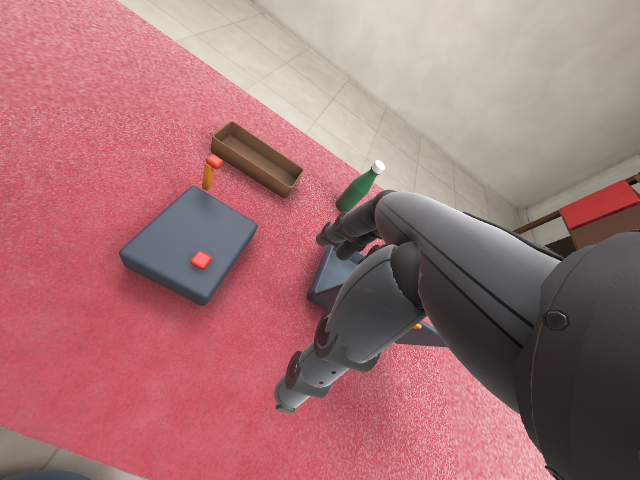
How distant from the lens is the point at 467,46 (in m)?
2.50

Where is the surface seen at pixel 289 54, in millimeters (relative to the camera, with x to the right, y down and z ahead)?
(-333, -2024, 2630)

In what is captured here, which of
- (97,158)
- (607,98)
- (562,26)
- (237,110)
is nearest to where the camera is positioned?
(97,158)

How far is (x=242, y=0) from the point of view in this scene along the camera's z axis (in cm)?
271.4

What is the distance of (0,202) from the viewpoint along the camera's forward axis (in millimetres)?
371

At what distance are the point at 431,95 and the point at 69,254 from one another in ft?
11.60

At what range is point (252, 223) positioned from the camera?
0.49m

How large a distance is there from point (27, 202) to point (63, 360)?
0.26 meters

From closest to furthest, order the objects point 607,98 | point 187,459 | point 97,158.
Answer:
point 187,459 → point 97,158 → point 607,98

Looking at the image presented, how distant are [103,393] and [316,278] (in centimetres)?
37.4

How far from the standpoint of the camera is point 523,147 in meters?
2.99

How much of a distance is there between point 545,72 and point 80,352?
3.86 meters

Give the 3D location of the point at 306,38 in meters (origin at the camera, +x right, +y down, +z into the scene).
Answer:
(-0.162, -2.416, 2.890)

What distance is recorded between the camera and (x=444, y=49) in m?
2.57

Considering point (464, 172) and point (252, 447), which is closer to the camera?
point (252, 447)

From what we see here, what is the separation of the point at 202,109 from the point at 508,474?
1175 mm

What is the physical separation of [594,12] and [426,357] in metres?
3.44

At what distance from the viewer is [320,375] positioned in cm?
11.1

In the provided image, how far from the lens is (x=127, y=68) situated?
0.60 m

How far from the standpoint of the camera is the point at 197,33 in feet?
6.74

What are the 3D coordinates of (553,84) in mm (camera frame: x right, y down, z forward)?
(2422, -1613, 2501)

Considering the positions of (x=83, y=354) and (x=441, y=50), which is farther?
(x=441, y=50)

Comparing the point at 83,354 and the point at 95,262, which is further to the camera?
the point at 95,262
